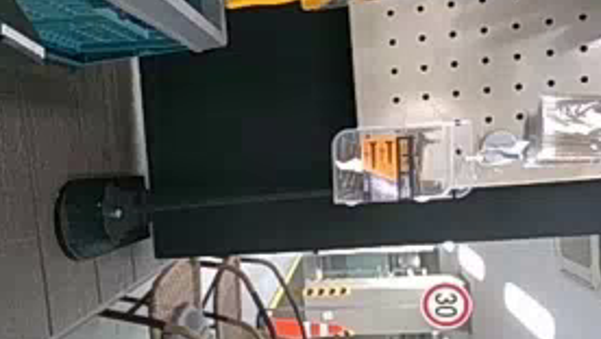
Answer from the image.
What's the z-distance of the point at (x=491, y=250) from the camera? I need it in centimetres. Leave out the unit. -> 464
What's the z-distance of the point at (x=201, y=146) from the camera? I need it in centimetres. Leave out the unit. -> 53
What's the z-distance of the point at (x=445, y=240) from the camera? I need it in centimetres. Leave out the unit. -> 51
What's the z-distance of the point at (x=131, y=103) from the camera? I need it in centimetres. Leave out the unit. -> 57
What's the z-distance of the point at (x=445, y=38) from the camera? I need it in centimetres. Leave out the unit. -> 47
